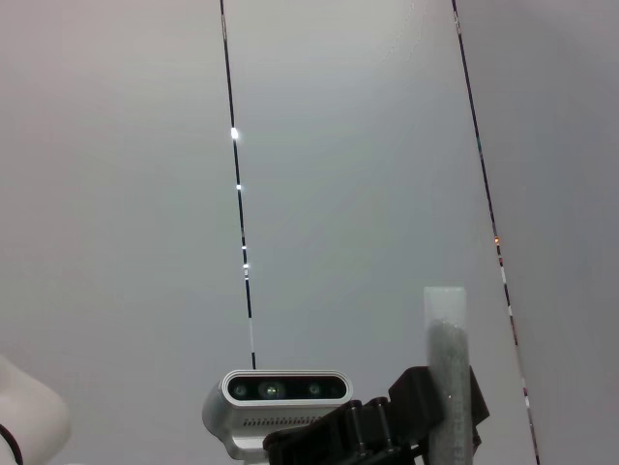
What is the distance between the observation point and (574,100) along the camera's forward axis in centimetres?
73.9

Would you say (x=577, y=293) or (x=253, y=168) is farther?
(x=253, y=168)

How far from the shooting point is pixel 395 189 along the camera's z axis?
3.060 feet

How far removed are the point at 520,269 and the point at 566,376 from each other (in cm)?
16.7

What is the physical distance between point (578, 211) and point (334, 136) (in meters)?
0.380

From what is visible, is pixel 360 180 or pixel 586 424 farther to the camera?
pixel 360 180

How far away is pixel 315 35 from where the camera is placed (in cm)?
96.7

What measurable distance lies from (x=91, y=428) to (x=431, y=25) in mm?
817

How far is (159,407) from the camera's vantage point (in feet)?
2.661

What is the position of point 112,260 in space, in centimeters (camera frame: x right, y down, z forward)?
(-28.9, 3.6, 83.8)

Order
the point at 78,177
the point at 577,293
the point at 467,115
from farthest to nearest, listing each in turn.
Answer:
1. the point at 467,115
2. the point at 78,177
3. the point at 577,293

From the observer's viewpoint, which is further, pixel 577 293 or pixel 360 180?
pixel 360 180

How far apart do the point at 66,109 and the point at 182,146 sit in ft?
0.573

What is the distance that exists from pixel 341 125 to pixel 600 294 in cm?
45.2

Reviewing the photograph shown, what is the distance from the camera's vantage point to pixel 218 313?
2.781 ft

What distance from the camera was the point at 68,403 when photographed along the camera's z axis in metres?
0.792

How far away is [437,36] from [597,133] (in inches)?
15.42

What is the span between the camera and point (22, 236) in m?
0.824

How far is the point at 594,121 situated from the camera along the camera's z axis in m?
0.704

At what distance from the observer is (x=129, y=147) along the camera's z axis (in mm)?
875

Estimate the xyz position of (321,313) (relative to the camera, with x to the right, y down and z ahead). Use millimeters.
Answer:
(8, 118, 875)

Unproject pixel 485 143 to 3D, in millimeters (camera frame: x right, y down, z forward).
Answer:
(276, -148, 961)

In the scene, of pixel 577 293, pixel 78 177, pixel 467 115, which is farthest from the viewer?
pixel 467 115
